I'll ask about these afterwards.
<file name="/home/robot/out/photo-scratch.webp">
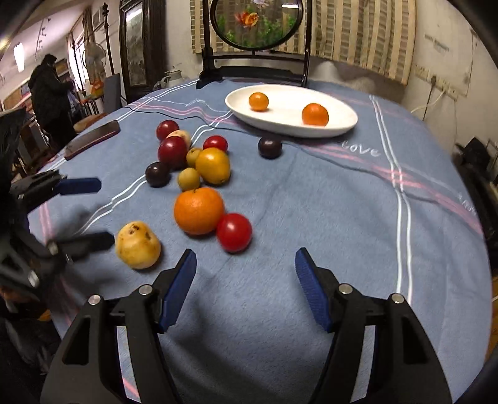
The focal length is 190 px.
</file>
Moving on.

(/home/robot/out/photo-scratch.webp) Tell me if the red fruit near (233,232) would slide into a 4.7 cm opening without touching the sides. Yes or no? yes
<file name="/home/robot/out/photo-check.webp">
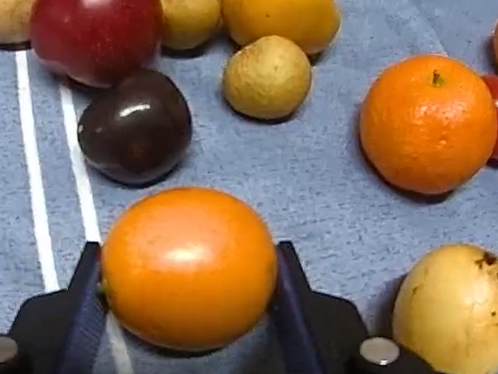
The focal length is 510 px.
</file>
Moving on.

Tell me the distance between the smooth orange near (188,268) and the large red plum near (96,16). 7.4 cm
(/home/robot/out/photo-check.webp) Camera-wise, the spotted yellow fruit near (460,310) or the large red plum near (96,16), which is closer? the spotted yellow fruit
